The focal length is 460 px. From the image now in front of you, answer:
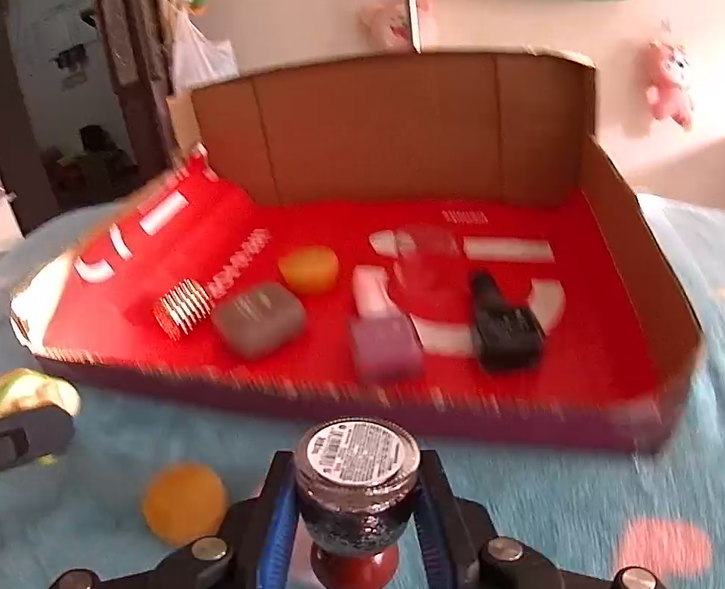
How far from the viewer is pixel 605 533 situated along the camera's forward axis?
141 millimetres

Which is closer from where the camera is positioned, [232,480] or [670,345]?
[670,345]

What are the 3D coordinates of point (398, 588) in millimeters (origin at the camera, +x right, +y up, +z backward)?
(13, -104, -137)

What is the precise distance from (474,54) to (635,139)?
3.505ft

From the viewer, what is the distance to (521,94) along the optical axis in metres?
0.32

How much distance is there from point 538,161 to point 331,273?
0.20 metres

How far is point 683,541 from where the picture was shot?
0.13m

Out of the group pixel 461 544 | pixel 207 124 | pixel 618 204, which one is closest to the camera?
pixel 461 544

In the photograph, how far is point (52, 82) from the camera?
3405 mm

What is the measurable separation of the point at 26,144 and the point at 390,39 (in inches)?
74.26

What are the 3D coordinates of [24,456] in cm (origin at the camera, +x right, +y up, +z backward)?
(-10.9, -4.8, -10.9)

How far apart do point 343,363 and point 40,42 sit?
16.651 feet

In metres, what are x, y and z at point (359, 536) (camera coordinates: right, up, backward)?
(0.000, -0.054, -0.092)

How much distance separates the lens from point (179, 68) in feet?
2.60

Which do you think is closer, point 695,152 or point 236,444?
point 236,444

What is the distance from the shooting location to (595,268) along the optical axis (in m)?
0.26

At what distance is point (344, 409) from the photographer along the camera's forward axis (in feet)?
0.59

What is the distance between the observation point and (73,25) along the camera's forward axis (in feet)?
10.02

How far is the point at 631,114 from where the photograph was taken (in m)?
1.05

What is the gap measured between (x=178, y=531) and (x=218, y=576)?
10.4 centimetres

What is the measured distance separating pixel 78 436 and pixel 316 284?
0.564 feet

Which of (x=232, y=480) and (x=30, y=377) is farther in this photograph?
(x=232, y=480)

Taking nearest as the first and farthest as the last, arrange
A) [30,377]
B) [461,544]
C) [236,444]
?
1. [461,544]
2. [30,377]
3. [236,444]
